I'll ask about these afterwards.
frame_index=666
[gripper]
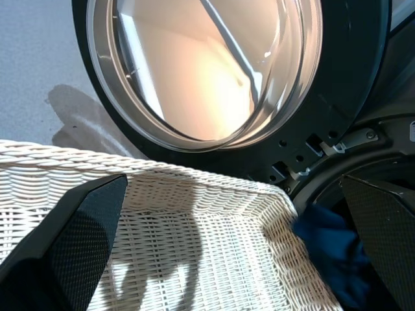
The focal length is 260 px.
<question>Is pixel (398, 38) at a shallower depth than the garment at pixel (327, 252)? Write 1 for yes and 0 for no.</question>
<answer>1</answer>
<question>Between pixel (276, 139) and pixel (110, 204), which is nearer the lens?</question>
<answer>Pixel (110, 204).</answer>
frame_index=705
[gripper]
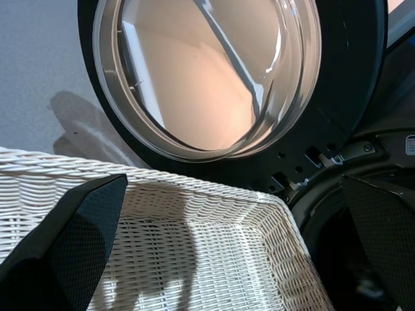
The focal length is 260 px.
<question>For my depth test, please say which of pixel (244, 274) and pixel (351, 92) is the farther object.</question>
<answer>Pixel (244, 274).</answer>
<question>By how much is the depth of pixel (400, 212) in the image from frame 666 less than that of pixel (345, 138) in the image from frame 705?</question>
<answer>23.1 centimeters.</answer>
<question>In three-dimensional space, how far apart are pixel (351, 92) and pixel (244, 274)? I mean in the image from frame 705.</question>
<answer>26.9 centimeters.</answer>
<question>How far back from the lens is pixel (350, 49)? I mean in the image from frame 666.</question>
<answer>25.6 centimeters.</answer>
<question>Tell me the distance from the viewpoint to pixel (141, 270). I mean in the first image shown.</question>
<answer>25.0 centimeters.</answer>
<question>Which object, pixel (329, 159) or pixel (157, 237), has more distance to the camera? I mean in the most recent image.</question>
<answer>Pixel (329, 159).</answer>
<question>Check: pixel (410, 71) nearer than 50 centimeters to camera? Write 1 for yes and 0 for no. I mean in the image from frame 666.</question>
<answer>1</answer>
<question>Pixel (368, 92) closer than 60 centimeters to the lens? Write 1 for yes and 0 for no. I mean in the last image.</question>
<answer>1</answer>
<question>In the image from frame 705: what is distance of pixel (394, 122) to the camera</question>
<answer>30.5 centimeters.</answer>
